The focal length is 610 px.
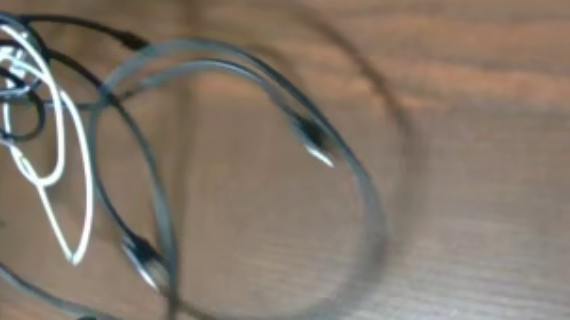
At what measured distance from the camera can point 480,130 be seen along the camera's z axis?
0.30 m

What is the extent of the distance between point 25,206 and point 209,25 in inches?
7.93

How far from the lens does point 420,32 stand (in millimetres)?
322

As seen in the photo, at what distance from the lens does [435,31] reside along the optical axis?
1.043ft

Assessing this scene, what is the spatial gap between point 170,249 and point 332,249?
0.11 metres

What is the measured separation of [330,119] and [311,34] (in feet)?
0.17

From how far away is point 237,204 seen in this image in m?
0.37

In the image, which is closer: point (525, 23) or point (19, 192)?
point (525, 23)

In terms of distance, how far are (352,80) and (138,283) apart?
0.19 m

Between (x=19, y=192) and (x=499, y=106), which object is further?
(x=19, y=192)

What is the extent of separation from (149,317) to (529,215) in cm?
24.2

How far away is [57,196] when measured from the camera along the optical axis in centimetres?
45.3

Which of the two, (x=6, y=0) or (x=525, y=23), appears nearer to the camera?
(x=525, y=23)

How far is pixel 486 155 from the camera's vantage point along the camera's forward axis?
296 millimetres

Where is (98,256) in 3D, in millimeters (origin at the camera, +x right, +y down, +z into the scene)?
(-125, 66, 424)

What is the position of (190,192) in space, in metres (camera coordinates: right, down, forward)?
(-0.058, 0.021, 0.389)

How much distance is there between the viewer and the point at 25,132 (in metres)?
0.48

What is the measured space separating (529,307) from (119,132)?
11.27 inches

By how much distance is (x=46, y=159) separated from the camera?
464mm

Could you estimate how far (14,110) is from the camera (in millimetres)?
491

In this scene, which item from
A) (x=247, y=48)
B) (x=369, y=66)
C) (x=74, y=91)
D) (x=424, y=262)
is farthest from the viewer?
(x=74, y=91)

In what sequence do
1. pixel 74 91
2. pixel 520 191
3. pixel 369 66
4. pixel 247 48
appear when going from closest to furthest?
pixel 520 191, pixel 369 66, pixel 247 48, pixel 74 91

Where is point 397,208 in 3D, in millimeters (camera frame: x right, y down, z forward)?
(60, 25, 317)
